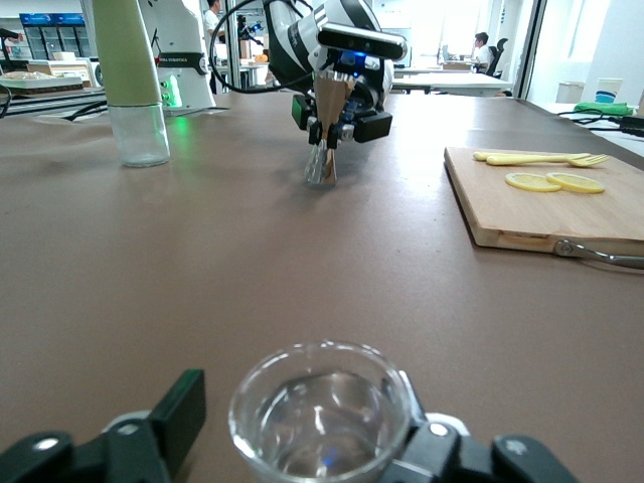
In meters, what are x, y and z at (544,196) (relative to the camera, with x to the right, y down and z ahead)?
(0.224, -0.047, 0.393)

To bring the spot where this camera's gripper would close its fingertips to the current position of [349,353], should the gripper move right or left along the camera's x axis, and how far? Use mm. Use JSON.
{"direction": "right", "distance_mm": 22}

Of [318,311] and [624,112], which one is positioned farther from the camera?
[624,112]

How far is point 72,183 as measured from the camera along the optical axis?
1.571ft

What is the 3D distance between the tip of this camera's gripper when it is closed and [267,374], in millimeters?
14

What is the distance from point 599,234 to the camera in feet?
1.012

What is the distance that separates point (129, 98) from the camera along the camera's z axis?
1.693 feet

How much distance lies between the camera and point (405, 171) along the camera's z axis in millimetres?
534

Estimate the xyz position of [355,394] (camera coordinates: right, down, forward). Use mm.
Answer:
(12, 59, 151)

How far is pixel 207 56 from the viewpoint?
41.33 inches

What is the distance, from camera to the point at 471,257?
30.8 cm

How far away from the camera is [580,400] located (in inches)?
7.00

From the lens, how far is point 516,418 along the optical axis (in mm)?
170

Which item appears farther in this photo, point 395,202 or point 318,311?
point 395,202

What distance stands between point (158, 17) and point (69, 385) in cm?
102.2

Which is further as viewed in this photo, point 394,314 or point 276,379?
point 394,314

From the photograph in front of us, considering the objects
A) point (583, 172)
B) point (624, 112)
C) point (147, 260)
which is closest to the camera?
point (147, 260)

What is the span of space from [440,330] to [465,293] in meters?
0.048

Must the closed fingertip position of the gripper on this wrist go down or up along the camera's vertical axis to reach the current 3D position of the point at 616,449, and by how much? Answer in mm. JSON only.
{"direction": "down", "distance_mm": 23}

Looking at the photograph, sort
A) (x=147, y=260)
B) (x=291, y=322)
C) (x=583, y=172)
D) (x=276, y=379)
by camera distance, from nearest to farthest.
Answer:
(x=276, y=379)
(x=291, y=322)
(x=147, y=260)
(x=583, y=172)

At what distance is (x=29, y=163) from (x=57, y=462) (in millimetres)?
608

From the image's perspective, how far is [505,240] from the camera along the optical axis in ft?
1.032

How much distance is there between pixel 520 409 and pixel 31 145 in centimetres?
78.8

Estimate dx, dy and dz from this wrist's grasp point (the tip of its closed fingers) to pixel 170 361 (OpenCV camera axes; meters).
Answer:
(-0.069, 0.002, 0.037)

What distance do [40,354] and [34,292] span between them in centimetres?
7.5

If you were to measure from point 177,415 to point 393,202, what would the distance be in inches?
13.18

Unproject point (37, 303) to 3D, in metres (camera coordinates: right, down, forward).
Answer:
(-0.184, 0.039, 0.248)
